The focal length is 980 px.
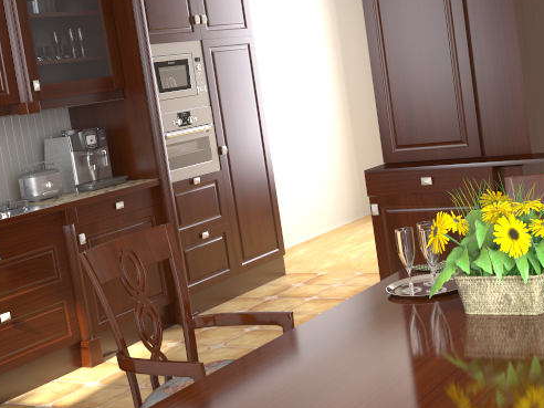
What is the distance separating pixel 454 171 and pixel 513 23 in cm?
68

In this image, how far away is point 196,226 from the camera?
18.3 ft

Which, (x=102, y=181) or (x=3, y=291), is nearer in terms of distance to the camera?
(x=3, y=291)

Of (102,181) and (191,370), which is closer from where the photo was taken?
(191,370)

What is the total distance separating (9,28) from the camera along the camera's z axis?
15.5ft

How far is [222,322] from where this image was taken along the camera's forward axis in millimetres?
2636

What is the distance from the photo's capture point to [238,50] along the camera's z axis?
594 cm

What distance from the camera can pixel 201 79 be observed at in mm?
5674

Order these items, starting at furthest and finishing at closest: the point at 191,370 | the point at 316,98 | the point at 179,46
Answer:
the point at 316,98 → the point at 179,46 → the point at 191,370

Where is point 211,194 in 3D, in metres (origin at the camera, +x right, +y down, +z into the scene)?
(-0.34, -0.06, 5.70)

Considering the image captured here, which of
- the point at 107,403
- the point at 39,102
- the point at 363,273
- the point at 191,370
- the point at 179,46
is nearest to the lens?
the point at 191,370

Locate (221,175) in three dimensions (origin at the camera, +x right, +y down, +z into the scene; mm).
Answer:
(-291, -170, 5779)

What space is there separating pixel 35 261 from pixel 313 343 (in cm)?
294

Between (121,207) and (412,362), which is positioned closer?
(412,362)

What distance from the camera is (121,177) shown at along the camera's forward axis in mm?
5283

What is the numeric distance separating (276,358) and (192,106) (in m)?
3.82

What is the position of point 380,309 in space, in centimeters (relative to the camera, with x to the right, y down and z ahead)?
(24, 23, 215)

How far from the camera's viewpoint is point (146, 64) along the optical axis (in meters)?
5.21

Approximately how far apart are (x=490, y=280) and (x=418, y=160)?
255 cm

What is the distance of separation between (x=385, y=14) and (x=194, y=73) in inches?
61.3

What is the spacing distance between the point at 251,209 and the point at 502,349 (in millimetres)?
4293

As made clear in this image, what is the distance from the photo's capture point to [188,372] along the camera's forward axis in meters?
2.23

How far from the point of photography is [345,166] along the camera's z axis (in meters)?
7.97
